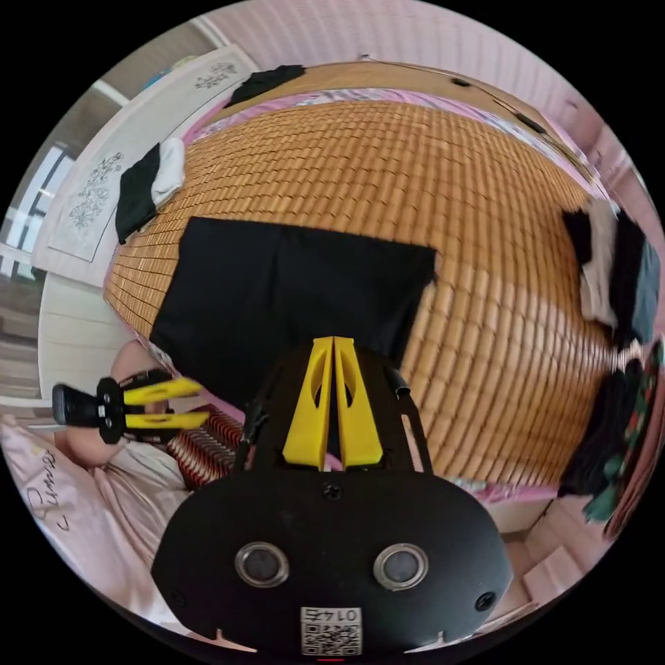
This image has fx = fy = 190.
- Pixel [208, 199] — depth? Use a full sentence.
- The estimated depth of pixel [208, 199] from the camera is 35.5 centimeters.
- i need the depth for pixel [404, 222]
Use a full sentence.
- The range from the camera to pixel [404, 222] is 25.1 centimeters.
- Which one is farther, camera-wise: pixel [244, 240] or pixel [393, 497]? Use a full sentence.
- In terms of distance to the camera, between pixel [244, 240] and pixel [393, 497] the larger belongs to pixel [244, 240].
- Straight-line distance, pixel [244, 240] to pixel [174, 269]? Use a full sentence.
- The estimated distance from pixel [174, 269] to pixel [244, 240] is 21.8 centimeters.
